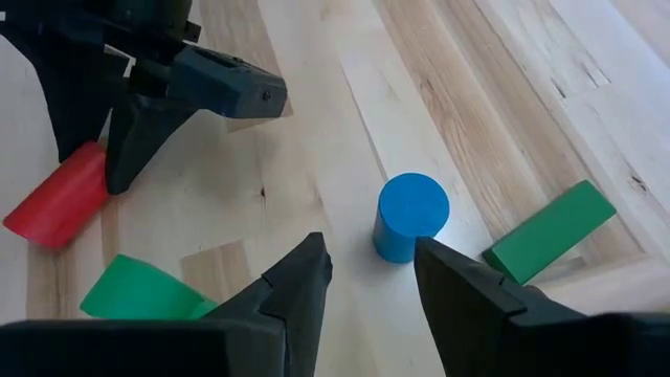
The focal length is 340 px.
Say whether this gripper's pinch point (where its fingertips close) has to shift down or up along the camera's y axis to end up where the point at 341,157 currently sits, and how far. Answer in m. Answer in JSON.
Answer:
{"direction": "up", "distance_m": 0.039}

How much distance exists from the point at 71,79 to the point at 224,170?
9.3 cm

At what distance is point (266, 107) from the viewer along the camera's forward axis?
0.167 m

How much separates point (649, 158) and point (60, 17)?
0.340 m

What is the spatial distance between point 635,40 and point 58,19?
14.37 inches

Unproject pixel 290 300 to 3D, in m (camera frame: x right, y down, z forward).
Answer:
(-0.010, 0.021, 0.065)

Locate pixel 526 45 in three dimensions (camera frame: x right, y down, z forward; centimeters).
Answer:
(13.5, -10.6, 24.9)

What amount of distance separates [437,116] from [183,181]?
0.560 ft

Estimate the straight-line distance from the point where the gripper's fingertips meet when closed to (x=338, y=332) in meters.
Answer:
0.092

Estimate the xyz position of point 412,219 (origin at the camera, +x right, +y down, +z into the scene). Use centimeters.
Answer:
(2.9, 1.2, 14.0)

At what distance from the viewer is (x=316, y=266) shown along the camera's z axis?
8.4 centimetres

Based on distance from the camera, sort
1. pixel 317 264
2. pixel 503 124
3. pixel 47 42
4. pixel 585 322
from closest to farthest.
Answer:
pixel 585 322 < pixel 317 264 < pixel 47 42 < pixel 503 124

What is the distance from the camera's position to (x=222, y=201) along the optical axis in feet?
0.691

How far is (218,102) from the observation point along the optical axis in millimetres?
145

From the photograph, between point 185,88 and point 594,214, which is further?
point 594,214

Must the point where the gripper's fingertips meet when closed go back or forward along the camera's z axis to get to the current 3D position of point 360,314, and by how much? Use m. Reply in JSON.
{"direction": "forward", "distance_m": 0.075}

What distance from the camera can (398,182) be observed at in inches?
5.77

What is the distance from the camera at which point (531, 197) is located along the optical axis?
0.674ft

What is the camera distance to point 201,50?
148 mm

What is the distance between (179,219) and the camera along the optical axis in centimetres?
20.7

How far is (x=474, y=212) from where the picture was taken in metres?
0.203

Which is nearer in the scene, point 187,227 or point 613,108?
point 187,227

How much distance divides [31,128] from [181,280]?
0.532 ft

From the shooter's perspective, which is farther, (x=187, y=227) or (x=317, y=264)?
(x=187, y=227)

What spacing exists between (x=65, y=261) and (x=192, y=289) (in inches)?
3.26

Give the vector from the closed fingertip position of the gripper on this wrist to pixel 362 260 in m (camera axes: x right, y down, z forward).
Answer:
(0.001, 0.022, 0.085)

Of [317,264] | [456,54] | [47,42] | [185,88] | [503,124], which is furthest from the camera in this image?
[456,54]
